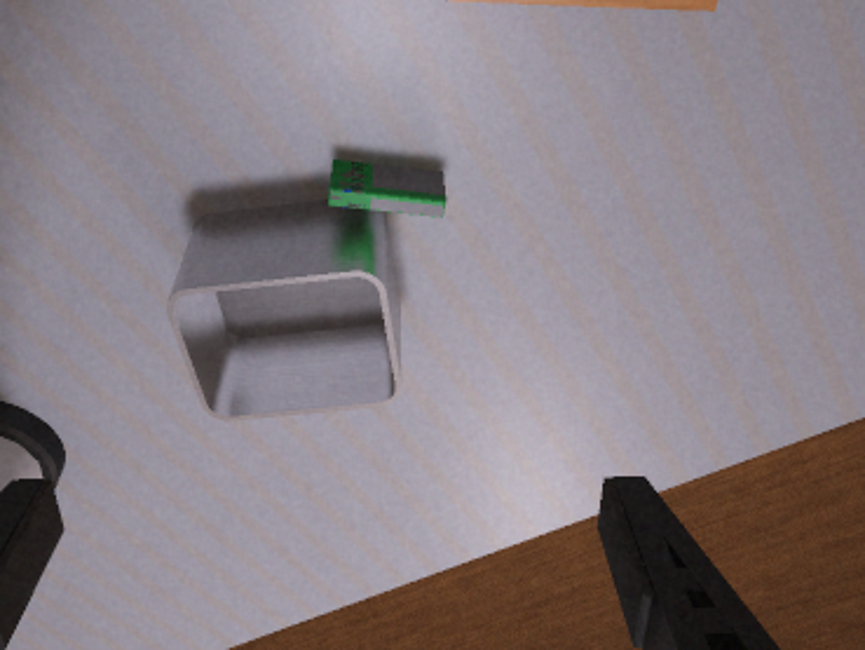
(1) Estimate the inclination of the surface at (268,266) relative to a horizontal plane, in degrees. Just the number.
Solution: 90
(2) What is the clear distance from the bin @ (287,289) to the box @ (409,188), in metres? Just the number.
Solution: 0.010
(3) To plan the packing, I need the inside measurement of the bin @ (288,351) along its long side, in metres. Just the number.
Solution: 0.099
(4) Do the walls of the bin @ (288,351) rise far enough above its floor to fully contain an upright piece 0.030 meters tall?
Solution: yep
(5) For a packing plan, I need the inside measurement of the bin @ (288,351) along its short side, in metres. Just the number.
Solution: 0.082
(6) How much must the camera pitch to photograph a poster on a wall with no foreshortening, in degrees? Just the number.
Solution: 51
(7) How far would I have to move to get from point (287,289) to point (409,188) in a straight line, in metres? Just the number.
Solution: 0.104
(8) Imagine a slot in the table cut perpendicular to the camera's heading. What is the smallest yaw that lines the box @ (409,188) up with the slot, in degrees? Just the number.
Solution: 9
